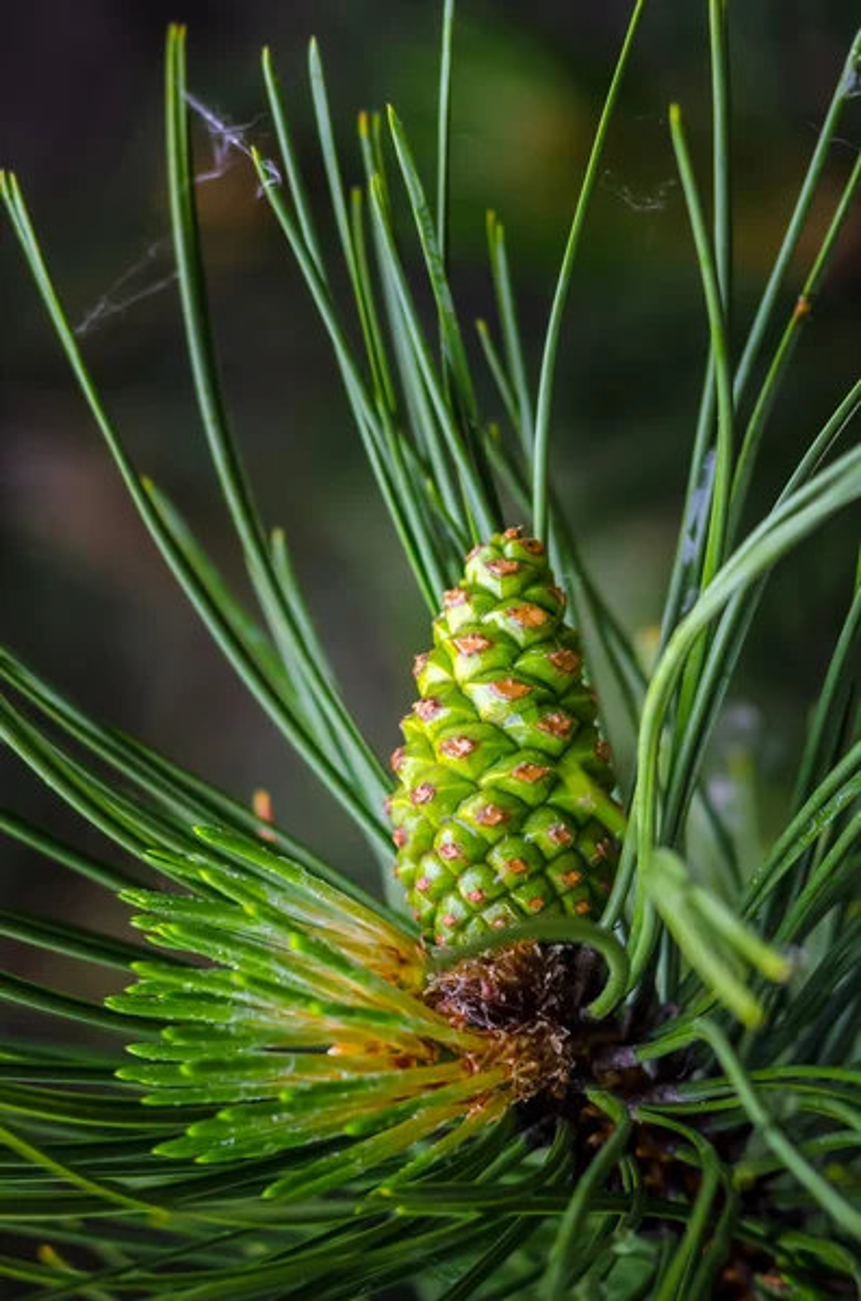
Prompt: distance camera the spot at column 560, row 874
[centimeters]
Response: 21.2 centimeters

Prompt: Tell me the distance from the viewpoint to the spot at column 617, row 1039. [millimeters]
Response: 222 millimeters

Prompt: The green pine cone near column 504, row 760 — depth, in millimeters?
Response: 211 millimeters

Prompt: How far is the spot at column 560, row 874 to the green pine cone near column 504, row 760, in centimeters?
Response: 1.4 centimeters

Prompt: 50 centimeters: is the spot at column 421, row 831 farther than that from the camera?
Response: no

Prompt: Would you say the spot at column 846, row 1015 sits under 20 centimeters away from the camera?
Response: no

